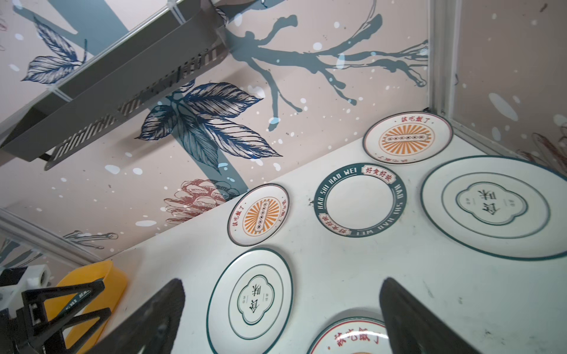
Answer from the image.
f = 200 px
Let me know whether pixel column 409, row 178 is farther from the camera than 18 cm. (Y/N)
Y
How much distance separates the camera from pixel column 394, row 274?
roughly 30.8 cm
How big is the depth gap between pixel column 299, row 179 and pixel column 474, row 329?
roughly 31.5 cm
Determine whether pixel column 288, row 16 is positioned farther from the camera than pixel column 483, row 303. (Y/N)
Y
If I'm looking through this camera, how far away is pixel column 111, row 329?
roughly 48.0 cm
